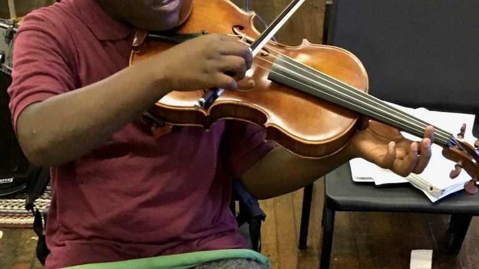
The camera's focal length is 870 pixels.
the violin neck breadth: 2.9 centimeters
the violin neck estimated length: 25.6 centimeters
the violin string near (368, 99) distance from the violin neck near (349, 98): 2.7 centimeters
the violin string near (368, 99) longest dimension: 32.5 centimeters
